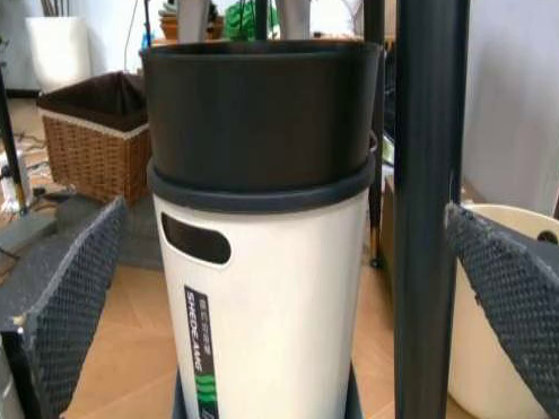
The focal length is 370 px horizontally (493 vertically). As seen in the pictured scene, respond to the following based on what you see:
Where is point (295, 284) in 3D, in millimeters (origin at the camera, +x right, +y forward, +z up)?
(12, 295, -45)

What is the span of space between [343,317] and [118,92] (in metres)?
1.27

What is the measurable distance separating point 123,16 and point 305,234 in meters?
2.83

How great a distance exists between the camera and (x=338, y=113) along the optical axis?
0.895 feet

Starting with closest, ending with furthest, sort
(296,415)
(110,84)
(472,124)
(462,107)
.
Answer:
(462,107) → (296,415) → (472,124) → (110,84)

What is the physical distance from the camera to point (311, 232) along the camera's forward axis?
285 mm

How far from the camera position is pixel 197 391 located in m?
0.35

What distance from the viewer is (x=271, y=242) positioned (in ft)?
0.92

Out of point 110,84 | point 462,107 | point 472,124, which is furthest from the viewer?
point 110,84

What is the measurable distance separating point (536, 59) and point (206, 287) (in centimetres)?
74.5

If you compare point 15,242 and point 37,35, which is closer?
point 15,242

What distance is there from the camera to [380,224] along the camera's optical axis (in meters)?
1.05

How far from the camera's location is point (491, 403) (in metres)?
0.62

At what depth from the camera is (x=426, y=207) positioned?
0.27m

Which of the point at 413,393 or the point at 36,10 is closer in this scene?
the point at 413,393

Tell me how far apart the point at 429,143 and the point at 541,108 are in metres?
0.60

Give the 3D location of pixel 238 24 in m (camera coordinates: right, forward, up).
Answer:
(-0.246, 2.171, 0.834)

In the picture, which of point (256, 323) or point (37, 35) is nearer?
point (256, 323)

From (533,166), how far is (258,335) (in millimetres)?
673

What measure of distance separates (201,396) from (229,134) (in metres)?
0.20

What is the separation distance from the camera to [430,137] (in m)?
0.26

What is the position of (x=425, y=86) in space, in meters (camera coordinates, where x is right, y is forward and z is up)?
(0.098, 0.255, 0.062)

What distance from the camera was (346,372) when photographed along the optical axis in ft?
1.23
